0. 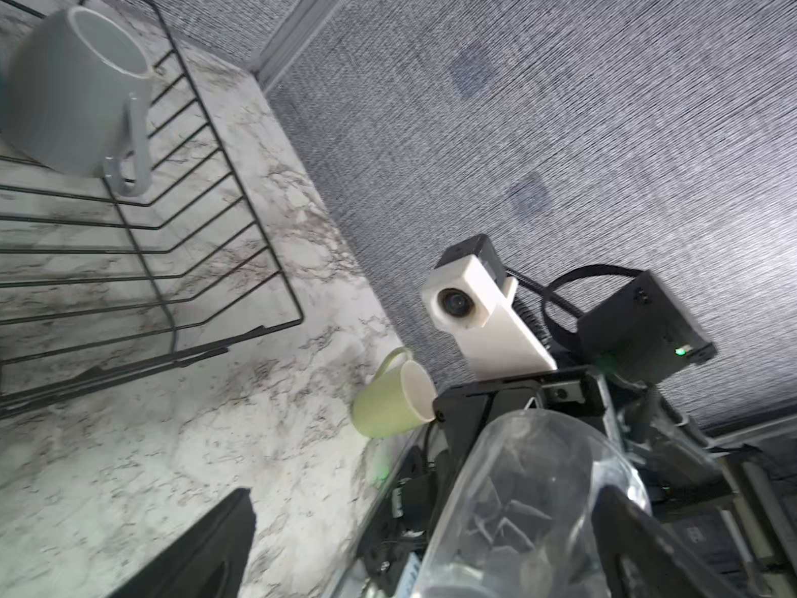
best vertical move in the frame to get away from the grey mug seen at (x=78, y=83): down
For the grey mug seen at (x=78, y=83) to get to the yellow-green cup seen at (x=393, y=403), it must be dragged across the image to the right.
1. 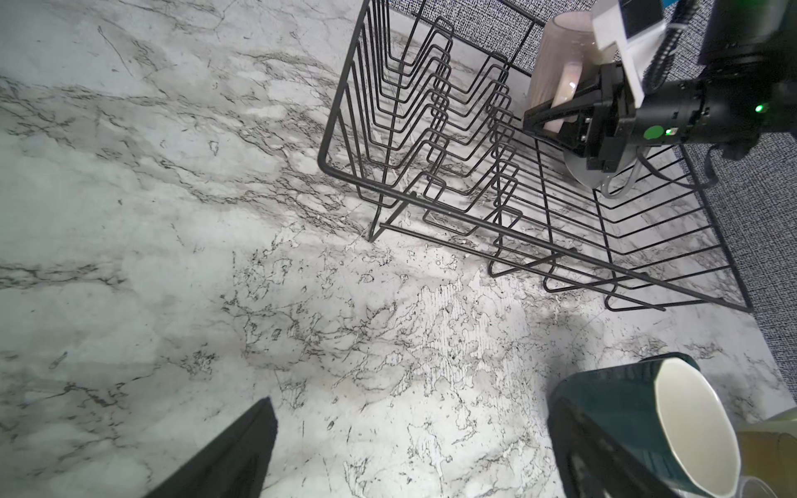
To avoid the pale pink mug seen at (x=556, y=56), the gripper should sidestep left.
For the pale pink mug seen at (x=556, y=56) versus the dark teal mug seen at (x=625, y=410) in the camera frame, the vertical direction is up.
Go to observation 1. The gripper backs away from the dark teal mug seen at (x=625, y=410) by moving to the left.
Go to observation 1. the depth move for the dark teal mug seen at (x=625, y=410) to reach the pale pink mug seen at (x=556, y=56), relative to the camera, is farther
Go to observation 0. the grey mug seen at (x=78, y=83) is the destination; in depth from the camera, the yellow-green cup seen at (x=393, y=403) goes closer
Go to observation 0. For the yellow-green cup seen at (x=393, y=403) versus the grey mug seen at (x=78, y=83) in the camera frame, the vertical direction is down.
